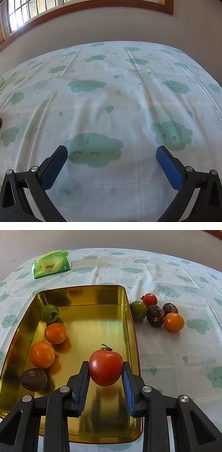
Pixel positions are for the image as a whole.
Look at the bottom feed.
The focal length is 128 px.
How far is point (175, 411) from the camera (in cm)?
6.1
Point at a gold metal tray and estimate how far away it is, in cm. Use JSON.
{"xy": [86, 296], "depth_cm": 23.9}
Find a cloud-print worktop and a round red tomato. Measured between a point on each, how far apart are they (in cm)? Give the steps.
Cloud-print worktop: at (189, 357), depth ≈ 18.1 cm
Round red tomato: at (106, 367), depth ≈ 10.3 cm
Gap in the image plane ≈ 14.4 cm
Depth gap = 18.1 − 10.3 = 7.8 cm
Distance = √(gap in the image plane² + depth gap²) = √(14.4² + 7.8²) = 16.4 cm
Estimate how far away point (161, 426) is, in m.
0.045
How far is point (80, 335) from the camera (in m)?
0.217
